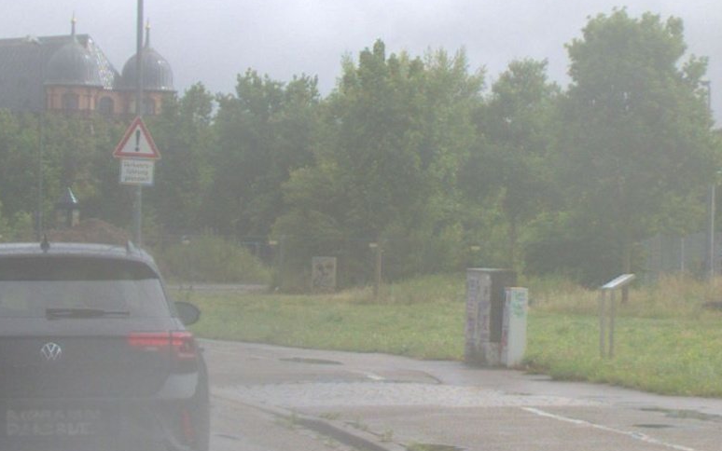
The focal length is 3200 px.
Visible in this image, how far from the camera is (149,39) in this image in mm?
56205

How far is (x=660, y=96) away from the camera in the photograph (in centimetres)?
7373

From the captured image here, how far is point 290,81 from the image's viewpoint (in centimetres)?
5611

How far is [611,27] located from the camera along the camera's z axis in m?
72.9

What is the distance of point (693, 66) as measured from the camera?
7288 centimetres

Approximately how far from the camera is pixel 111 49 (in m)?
56.5

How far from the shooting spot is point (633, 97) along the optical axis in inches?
2888

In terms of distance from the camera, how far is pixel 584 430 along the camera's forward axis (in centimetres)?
2438
